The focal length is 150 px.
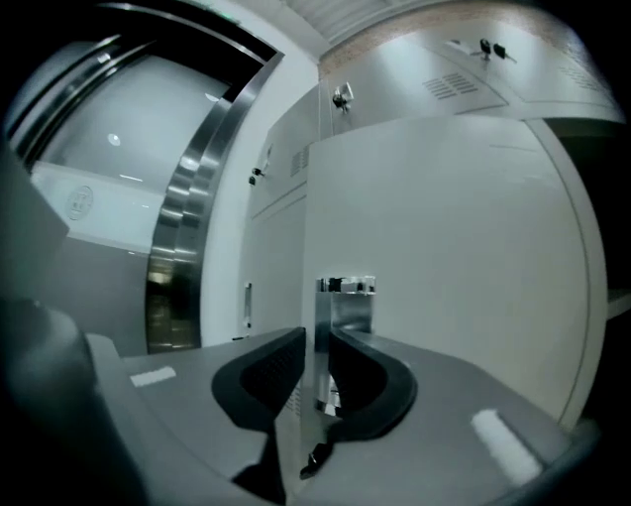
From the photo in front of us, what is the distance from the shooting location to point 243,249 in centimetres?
41.8

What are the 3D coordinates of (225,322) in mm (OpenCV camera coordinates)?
(-253, 196, 362)

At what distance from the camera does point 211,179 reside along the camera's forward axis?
0.372m

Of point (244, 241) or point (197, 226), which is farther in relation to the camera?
point (244, 241)

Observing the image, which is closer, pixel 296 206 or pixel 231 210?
pixel 296 206

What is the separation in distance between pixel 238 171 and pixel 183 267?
1.161 ft

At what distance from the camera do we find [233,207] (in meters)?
0.426

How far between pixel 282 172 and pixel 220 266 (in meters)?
0.306

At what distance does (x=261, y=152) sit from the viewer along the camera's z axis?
503mm

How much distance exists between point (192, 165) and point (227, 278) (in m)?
0.354

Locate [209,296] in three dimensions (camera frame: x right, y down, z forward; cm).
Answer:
(-28.2, 11.5, 34.3)

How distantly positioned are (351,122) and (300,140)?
0.492ft

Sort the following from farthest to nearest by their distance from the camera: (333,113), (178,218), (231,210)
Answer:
(231,210) > (178,218) > (333,113)

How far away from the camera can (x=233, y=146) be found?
43.1 cm

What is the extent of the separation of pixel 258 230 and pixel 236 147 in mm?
359

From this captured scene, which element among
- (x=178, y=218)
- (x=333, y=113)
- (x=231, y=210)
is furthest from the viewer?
(x=231, y=210)

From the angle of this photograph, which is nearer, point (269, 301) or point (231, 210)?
point (269, 301)

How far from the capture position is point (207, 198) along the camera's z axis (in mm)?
363

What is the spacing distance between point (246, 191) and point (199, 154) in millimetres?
197

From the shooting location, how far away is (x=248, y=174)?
47.3 cm

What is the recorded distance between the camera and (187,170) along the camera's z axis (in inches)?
12.59

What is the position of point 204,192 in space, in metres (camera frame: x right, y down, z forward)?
(-0.320, -0.173, 0.357)

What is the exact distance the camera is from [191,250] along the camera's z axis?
1.061 feet
